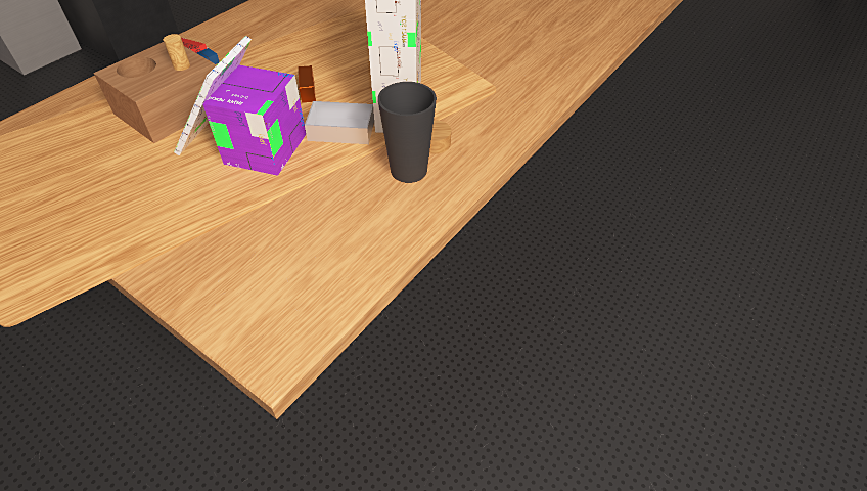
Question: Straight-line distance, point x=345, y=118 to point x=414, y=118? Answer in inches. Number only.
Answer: 8

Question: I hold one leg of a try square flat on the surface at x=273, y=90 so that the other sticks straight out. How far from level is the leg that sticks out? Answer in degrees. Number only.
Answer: 89

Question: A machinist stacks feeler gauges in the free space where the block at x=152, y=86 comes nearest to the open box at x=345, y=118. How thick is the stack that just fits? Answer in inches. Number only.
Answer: 5

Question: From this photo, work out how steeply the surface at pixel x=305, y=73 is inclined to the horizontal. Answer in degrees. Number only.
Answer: 0

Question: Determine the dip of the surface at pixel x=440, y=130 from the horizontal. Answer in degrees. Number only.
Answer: 0

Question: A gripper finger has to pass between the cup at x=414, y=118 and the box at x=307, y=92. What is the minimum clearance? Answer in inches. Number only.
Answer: 7

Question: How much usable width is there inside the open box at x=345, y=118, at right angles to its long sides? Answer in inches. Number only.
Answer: 2

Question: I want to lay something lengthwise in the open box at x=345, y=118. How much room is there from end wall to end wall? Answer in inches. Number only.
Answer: 3

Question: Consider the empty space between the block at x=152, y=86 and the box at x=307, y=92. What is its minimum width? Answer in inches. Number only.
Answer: 4

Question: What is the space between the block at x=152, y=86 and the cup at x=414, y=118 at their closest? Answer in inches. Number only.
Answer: 11

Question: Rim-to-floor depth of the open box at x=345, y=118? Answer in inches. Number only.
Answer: 1

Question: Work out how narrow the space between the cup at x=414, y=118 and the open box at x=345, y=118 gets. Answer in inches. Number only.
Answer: 2

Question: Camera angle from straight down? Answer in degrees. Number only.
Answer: 41

